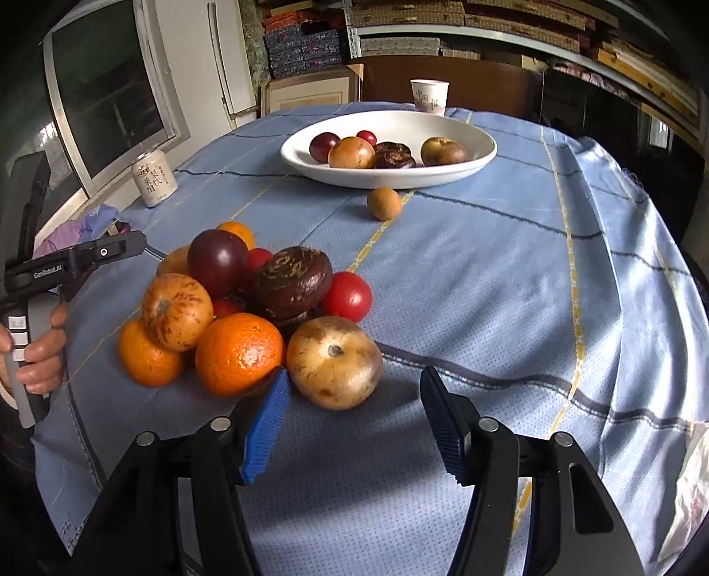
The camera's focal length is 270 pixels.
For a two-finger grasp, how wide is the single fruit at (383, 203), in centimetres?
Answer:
around 2.7 centimetres
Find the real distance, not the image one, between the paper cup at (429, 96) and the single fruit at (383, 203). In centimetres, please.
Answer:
around 35.8 centimetres
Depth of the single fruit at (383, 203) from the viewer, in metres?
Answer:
around 0.202 metres
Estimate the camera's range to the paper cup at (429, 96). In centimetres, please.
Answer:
around 37.6 centimetres
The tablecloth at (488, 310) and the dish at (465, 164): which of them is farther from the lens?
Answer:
the dish
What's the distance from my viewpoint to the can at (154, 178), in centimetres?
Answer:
around 30.4 centimetres
